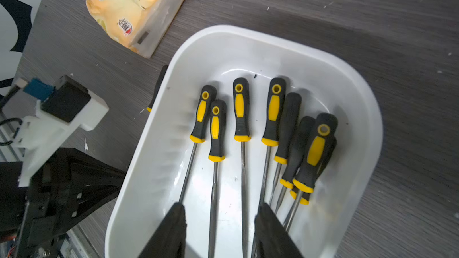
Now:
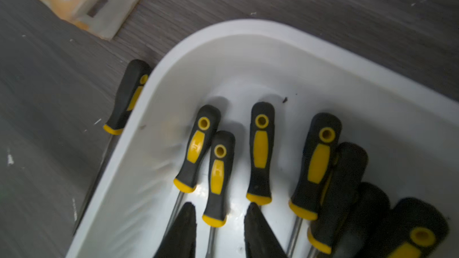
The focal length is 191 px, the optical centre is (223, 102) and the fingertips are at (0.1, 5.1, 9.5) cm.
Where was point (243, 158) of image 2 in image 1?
[232, 117]
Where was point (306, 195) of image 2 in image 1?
[270, 130]
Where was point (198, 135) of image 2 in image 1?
[202, 103]
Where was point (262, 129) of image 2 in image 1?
[239, 93]
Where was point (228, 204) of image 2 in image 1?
[225, 148]
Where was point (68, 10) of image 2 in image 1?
[127, 41]
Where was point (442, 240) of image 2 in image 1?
[335, 130]
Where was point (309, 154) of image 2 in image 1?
[267, 102]
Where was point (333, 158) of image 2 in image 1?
[282, 103]
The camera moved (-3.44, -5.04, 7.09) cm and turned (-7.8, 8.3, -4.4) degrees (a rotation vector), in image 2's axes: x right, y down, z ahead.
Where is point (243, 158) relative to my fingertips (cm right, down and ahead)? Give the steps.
Match in image 1: (232, 117)
Lens distortion: small
Corrected for the turn = (232, 117) rotated by (7.8, -8.3, 4.4) degrees = (204, 91)
Shift in y = 91 - 158 = -67 px
Pixels from centre = 91 - 102 = -11 px
Depth = (focal length × move down - pixels from centre × move ahead) / shift = (191 × (-5.04) - (-11) × 7.09) / (-67) = (-962.64 - (-77.99)) / (-67) = -884.65 / (-67) = 13.2 cm
Right of the camera ≈ 1.4 cm
Down from the camera ≈ 3.6 cm
Offset = (right, down, depth) - fingertips = (1.4, 3.6, 13.2) - (0.1, 5.1, 9.5) = (1.3, -1.5, 3.7) cm
Between the fingers? no
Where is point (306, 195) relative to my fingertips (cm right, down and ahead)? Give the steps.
Match in image 1: (270, 130)
Lens distortion: small
Corrected for the turn = (270, 130) rotated by (7.8, -8.3, 4.4) degrees = (240, 106)
Shift in y = 106 - 195 = -89 px
Pixels from centre = 106 - 102 = 4 px
Depth = (focal length × move down - pixels from centre × move ahead) / shift = (191 × (-5.04) - 4 × 7.09) / (-89) = (-962.64 - 28.36) / (-89) = -991 / (-89) = 11.1 cm
Right of the camera ≈ 4.8 cm
Down from the camera ≈ 5.1 cm
Offset = (right, down, depth) - fingertips = (4.8, 5.1, 11.1) - (0.1, 5.1, 9.5) = (4.7, 0.0, 1.6) cm
Between the fingers? maybe
